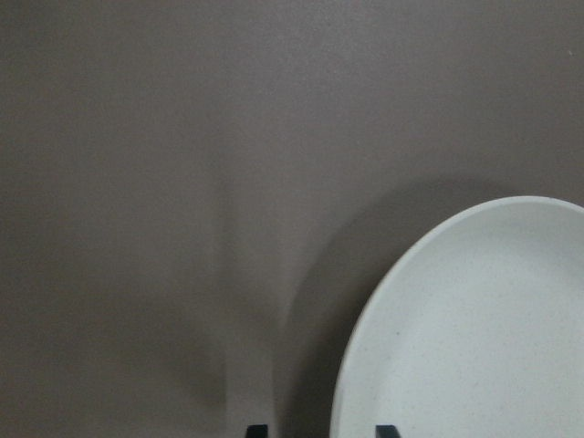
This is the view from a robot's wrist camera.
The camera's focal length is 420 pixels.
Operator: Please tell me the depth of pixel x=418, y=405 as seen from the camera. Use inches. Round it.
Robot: ~7 inches
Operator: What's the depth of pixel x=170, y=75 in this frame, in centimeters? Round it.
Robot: ~18 centimeters
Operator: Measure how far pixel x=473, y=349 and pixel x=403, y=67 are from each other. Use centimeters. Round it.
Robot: ~14 centimeters
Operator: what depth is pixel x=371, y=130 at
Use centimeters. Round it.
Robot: ~20 centimeters
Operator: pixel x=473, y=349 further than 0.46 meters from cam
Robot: nope
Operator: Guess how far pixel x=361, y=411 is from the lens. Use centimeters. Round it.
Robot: ~17 centimeters
